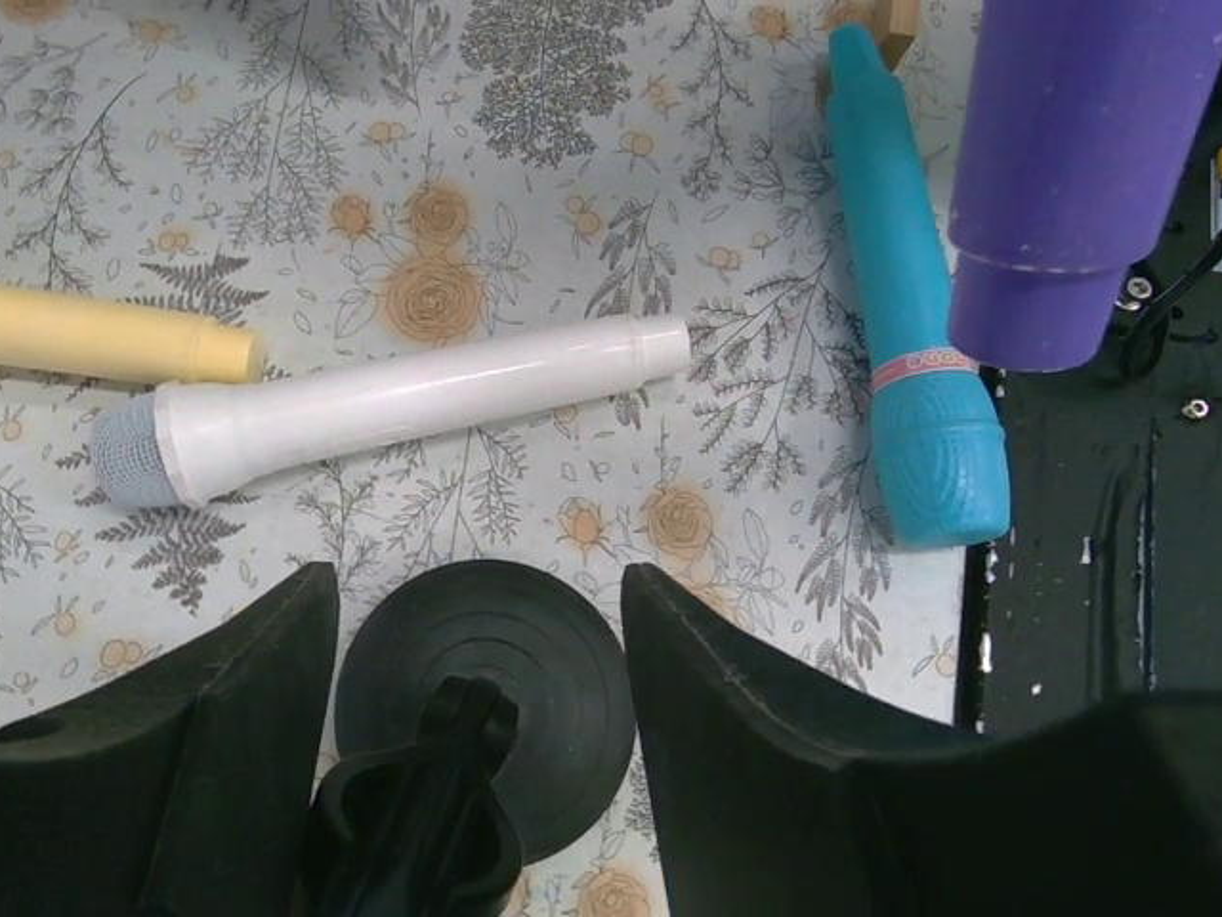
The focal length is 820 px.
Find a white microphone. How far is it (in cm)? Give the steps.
Pixel: (197, 438)
Edges: (93, 458), (678, 372)
Size in pixels = sqrt((678 - 93)**2 + (458 - 372)**2) = 591 px
Actual size ~ 22.7 cm
Distance = focal length * actual size / size in pixels = 820 * 22.7 / 591 = 31.5 cm
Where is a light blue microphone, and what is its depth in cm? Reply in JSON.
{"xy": [934, 428], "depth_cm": 29.5}
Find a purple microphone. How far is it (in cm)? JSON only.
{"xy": [1096, 71], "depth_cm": 11.5}
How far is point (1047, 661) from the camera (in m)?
0.313
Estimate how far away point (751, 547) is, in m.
0.329
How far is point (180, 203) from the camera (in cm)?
37.4
